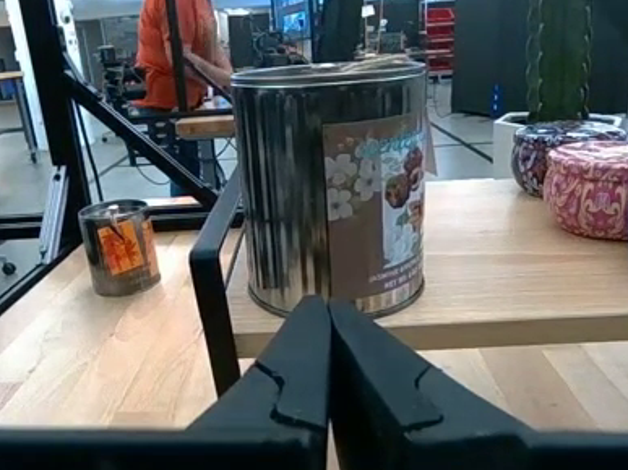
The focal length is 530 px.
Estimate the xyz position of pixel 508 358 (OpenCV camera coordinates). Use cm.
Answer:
(15.4, 9.9, 42.8)

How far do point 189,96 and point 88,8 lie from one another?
2.553 metres

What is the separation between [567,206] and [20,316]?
1.689 ft

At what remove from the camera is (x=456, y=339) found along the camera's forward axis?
19.5 cm

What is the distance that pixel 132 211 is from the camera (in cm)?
54.5

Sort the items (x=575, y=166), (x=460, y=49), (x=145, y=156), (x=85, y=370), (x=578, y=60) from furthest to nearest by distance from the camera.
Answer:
1. (x=460, y=49)
2. (x=145, y=156)
3. (x=578, y=60)
4. (x=85, y=370)
5. (x=575, y=166)

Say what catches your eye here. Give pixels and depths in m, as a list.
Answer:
- orange shirt (189, 25): 2.067 m

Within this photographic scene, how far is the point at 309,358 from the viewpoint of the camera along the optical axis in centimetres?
7.7

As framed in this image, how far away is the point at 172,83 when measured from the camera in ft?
6.880

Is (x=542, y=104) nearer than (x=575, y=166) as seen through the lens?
No

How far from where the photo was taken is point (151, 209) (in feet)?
2.559

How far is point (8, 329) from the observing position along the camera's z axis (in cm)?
50.4

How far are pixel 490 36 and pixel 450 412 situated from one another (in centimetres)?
502.4

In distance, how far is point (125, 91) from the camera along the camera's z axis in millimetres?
2093

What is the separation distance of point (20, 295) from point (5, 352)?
0.443 ft

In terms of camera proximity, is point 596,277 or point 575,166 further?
point 575,166

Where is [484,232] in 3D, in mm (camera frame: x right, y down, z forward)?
(88, -1, 279)

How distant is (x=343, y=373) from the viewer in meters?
0.088
